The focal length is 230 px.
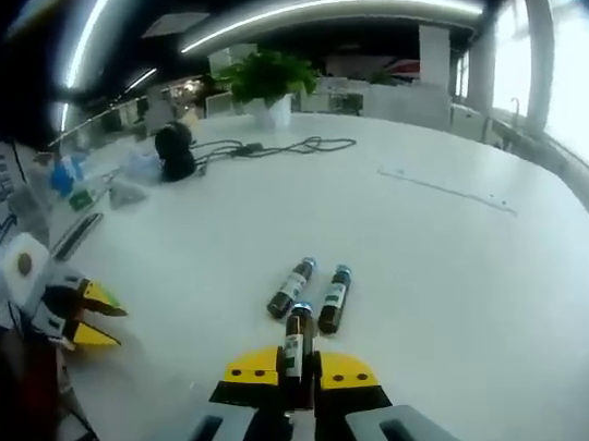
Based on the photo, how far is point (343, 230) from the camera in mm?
286

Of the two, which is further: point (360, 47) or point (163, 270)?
point (360, 47)

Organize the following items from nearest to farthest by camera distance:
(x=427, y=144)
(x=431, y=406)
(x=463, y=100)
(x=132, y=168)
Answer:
1. (x=431, y=406)
2. (x=132, y=168)
3. (x=427, y=144)
4. (x=463, y=100)

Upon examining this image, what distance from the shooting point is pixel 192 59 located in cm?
387.9

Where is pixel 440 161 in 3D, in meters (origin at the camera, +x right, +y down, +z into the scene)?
(0.355, -0.153, 0.476)

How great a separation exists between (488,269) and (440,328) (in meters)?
0.118

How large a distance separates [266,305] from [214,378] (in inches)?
3.35

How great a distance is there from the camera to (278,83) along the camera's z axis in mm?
681

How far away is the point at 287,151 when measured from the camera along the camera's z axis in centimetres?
56.5

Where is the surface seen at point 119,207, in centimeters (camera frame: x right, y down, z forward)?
(-42.2, -4.1, 43.8)

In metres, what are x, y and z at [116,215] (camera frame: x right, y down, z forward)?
(-0.405, -0.021, 0.409)

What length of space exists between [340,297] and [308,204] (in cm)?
18.5

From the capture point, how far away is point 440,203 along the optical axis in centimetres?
32.3

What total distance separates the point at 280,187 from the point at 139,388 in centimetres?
35.9

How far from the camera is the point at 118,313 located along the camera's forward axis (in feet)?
0.504

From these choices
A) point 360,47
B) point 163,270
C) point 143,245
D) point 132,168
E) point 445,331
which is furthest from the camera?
point 360,47

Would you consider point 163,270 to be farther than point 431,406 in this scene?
Yes

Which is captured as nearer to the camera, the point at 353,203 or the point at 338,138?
the point at 353,203

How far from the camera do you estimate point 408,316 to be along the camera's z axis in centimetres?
17.6

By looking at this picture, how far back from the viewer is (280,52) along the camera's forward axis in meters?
0.640

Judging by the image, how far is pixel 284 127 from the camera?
2.680 feet

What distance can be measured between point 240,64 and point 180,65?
5.023m
